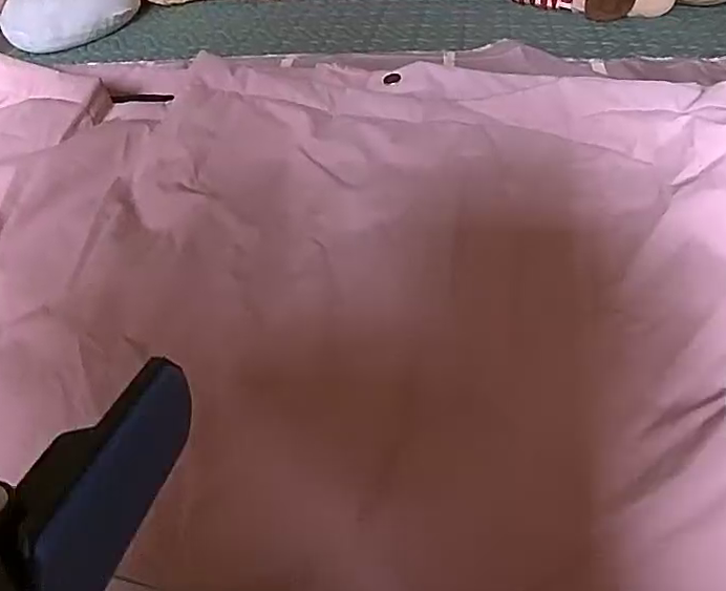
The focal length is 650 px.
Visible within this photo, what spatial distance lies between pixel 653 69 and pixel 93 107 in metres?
0.631

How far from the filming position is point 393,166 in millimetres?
331

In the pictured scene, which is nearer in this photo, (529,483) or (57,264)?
(529,483)

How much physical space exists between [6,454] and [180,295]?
12.6 cm

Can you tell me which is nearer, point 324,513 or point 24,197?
point 324,513

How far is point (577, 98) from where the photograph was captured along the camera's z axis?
331 mm

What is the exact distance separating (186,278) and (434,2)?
0.801 meters

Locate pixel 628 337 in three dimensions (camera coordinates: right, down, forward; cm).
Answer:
(11.5, 2.1, 26.7)

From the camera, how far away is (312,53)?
82.6 centimetres

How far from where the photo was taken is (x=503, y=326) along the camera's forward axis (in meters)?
0.277

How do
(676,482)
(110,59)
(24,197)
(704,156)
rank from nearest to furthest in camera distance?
1. (676,482)
2. (704,156)
3. (24,197)
4. (110,59)

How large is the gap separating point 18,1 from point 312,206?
90.9 centimetres

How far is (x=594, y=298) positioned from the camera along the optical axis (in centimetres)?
27.7

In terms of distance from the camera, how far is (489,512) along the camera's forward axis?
238 millimetres

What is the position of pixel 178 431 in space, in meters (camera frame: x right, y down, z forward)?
(-0.032, 0.024, 0.107)

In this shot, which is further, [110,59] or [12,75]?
[110,59]

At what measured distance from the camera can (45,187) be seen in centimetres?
35.5

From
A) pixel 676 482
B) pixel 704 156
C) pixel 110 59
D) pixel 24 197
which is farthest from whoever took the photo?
pixel 110 59

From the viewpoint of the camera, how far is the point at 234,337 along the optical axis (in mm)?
286

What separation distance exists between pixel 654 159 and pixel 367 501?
0.717 ft

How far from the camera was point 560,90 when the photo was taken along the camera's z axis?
0.337 metres

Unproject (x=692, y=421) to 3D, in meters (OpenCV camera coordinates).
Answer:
(0.133, 0.057, 0.241)

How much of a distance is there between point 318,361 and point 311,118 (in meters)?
0.146
